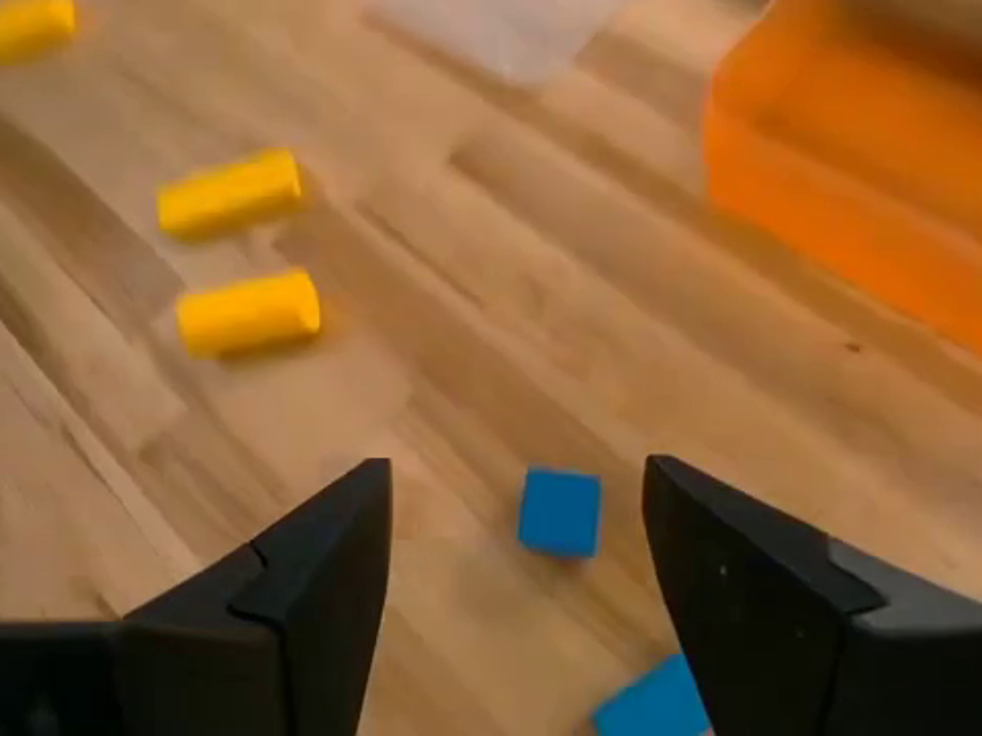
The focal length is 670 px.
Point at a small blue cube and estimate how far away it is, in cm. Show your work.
Pixel: (561, 493)
Edge pixels: (555, 554), (565, 472)
Span in the image = √((565 - 555)² + (554 - 472)²) = 83 px
Physical span ≈ 3.1 cm
Distance from the camera = focal length × physical span / span in the image = 670 × 3.1 / 83 = 25.0 cm
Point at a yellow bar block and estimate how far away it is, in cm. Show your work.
Pixel: (260, 313)
Edge pixels: (181, 331), (318, 299)
Span in the image = √((318 - 181)² + (331 - 299)²) = 141 px
Physical span ≈ 6.8 cm
Distance from the camera = focal length × physical span / span in the image = 670 × 6.8 / 141 = 32.3 cm
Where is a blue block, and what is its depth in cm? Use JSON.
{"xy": [651, 704], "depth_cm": 24.6}
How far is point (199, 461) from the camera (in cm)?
32.3
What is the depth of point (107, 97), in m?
0.409
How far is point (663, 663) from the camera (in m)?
0.255
